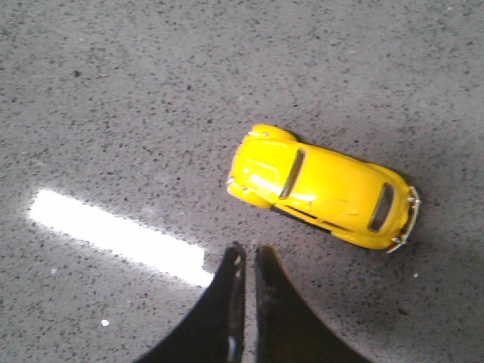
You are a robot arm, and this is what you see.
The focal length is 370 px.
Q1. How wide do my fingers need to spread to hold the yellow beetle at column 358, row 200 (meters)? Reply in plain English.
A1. Edge to edge, the yellow beetle at column 358, row 200 spans 0.041 meters.

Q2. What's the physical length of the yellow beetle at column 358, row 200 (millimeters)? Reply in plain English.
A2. A ruler laid along the yellow beetle at column 358, row 200 would read about 108 millimeters.

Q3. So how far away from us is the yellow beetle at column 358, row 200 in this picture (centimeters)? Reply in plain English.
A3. The range from the camera to the yellow beetle at column 358, row 200 is 19.0 centimeters.

